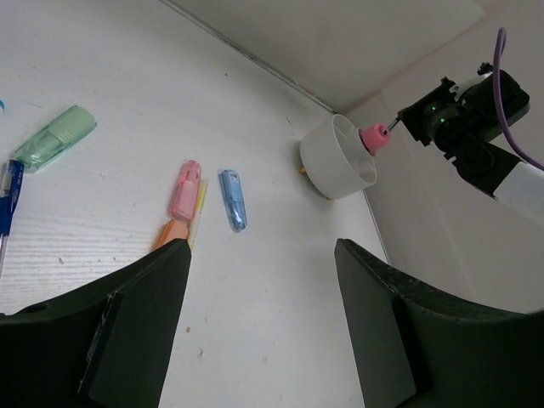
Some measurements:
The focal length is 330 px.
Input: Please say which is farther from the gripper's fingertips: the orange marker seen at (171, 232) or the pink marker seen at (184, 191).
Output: pink marker
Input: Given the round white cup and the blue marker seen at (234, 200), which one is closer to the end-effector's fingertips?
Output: blue marker
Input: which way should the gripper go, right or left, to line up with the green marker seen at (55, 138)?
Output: left
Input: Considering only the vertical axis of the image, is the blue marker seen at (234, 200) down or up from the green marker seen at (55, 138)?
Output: down
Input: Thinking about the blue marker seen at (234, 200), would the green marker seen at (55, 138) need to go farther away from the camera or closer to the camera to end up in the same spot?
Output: farther
